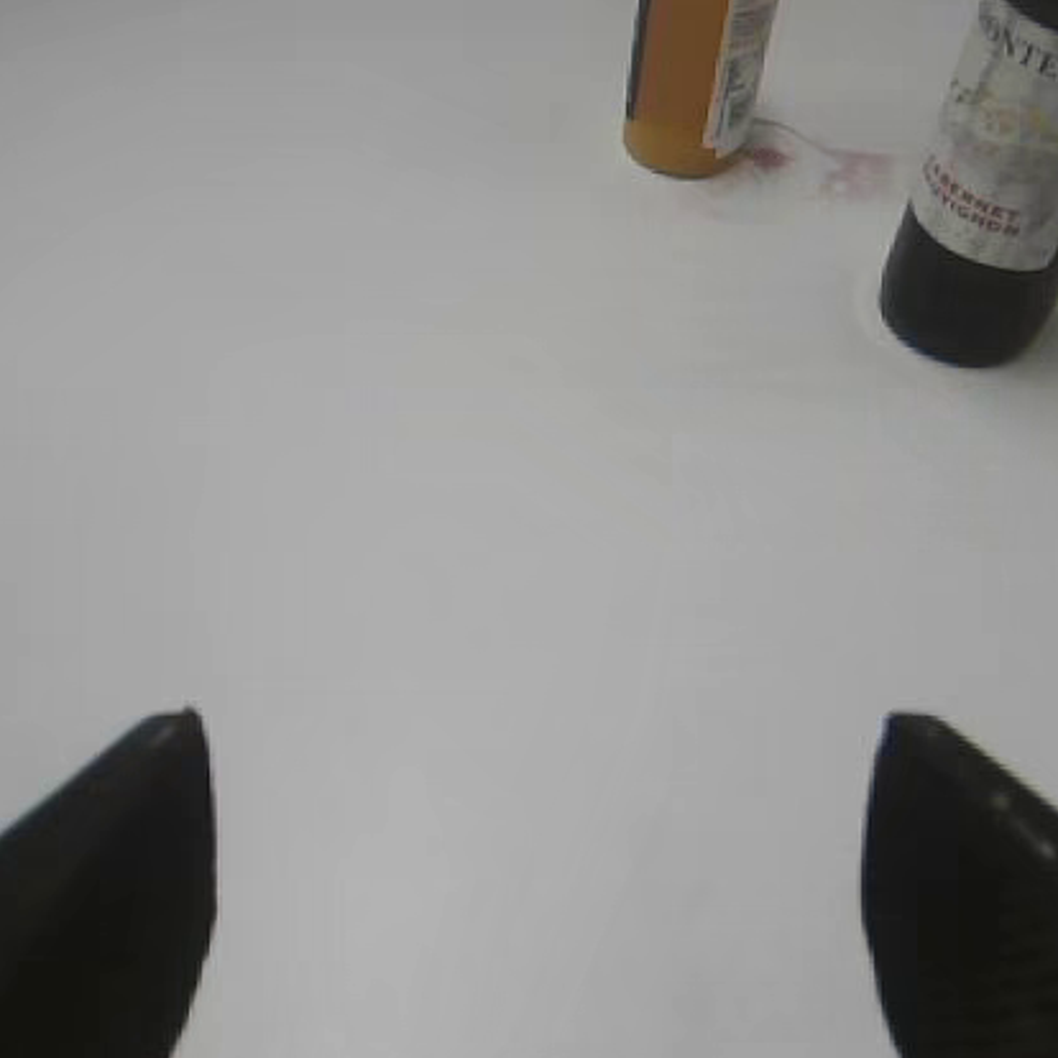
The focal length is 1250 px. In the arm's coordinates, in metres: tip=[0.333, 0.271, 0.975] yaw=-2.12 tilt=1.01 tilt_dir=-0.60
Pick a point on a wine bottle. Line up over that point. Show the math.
Wine bottle: at (1051, 129)
Spot straight below the gripper: below the image
Gap right in the image: about 0.165 m
Gap up in the image: about 0.264 m
Image right, in the arm's axes = (cos(yaw), sin(yaw)) = (cos(-2.12), sin(-2.12)) = (-0.522, -0.853)
Image up, in the arm's axes = (-sin(yaw), cos(yaw)) = (0.853, -0.522)
Move = gap right * image right + gap up * image up = 0.165 * (-0.522, -0.853) + 0.264 * (0.853, -0.522) = (0.139, -0.279) m
Goal = tip + move = (0.333, 0.271) + (0.139, -0.279) = (0.472, -0.008) m
Distance to move = sqrt(0.139^2 + (-0.279)^2) = 0.312 m
Already lined up (within 0.02 m)? 0.312 >= 0.02, so no
